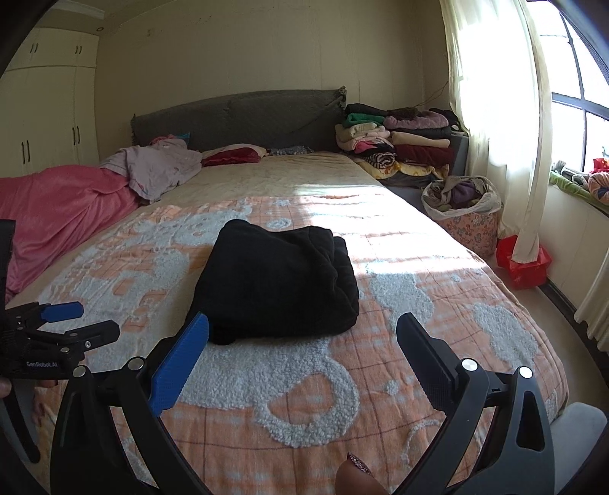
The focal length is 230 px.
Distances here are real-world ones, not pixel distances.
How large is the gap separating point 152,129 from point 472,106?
290.4 centimetres

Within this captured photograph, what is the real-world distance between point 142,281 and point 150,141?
222.0cm

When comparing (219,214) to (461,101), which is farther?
(461,101)

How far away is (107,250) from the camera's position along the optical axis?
47.1 cm

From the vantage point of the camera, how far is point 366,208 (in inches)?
25.41

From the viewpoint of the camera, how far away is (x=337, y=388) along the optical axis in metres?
0.20

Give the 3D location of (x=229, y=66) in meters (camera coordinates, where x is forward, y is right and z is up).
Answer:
(1.719, -0.736, 1.840)

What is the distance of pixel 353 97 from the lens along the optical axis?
6.522 ft

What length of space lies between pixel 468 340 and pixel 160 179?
1.22 m

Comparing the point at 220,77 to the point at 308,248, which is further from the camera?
the point at 220,77

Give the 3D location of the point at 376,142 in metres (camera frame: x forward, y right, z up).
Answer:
(1.526, 0.540, 0.781)

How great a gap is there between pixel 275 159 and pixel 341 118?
2.784 feet

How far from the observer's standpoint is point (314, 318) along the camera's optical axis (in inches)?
9.68

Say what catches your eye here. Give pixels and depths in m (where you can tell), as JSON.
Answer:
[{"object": "red bin", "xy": [525, 263]}, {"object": "grey headboard", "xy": [236, 118], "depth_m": 1.839}, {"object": "lilac garment", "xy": [156, 164], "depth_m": 0.971}, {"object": "laundry basket", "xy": [464, 213], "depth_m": 1.142}, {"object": "pink blanket", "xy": [57, 221]}]

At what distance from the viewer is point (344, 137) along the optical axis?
173.0cm

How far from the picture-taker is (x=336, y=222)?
0.56 m

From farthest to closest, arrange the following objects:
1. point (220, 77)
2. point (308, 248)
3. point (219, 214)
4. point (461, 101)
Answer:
1. point (220, 77)
2. point (461, 101)
3. point (219, 214)
4. point (308, 248)

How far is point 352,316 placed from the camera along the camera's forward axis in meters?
0.24
